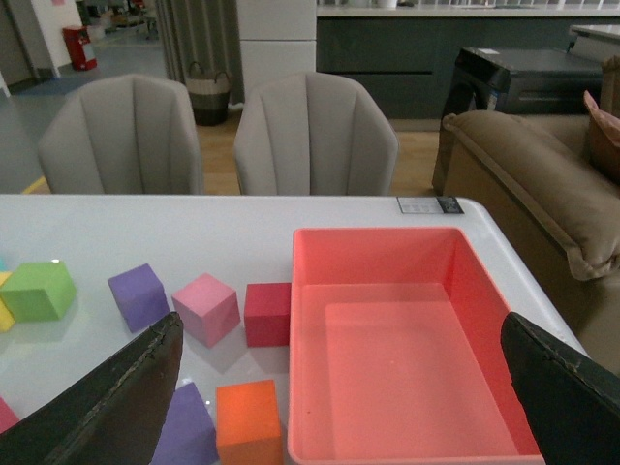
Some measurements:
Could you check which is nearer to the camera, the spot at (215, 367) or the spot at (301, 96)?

the spot at (215, 367)

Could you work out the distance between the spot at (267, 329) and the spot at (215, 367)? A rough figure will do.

approx. 3 in

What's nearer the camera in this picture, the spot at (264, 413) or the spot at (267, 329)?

the spot at (264, 413)

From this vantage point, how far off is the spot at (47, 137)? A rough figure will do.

approx. 45 in

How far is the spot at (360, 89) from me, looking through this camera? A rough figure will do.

approx. 44 in

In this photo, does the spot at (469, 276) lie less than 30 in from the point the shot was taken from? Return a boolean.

true

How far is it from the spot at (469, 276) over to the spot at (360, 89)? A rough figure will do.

approx. 30 in

